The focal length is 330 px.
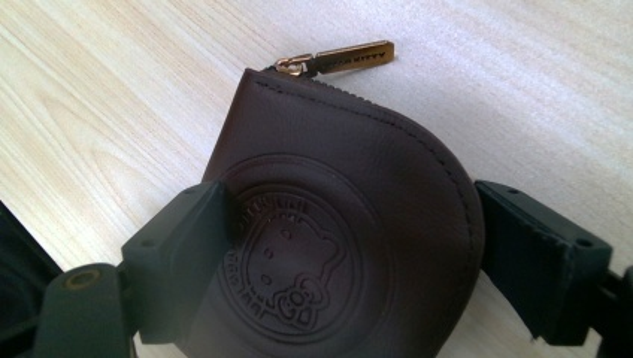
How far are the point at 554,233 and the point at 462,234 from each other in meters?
0.020

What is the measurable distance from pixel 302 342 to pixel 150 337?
0.046m

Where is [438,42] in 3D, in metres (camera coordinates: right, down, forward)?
(0.036, -0.041, 0.096)

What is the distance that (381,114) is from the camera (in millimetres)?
82

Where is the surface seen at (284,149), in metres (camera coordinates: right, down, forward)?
(-0.009, -0.008, 0.091)

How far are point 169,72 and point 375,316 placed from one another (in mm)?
118

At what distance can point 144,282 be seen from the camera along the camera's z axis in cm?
6.5

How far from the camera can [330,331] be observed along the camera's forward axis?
9.4 cm

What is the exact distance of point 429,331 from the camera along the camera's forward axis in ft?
0.278

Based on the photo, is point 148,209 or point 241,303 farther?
point 148,209

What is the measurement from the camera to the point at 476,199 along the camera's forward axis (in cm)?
7.8

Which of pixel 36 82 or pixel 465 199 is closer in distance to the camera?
pixel 465 199

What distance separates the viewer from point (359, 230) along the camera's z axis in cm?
8.7

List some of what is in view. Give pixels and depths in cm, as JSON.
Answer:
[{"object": "dark brown leather coin pouch", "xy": [336, 224], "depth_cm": 8.8}]

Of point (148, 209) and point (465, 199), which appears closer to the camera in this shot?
point (465, 199)

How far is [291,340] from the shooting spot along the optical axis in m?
0.099

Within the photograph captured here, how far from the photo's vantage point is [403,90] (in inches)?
4.01

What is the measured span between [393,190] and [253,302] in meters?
0.057
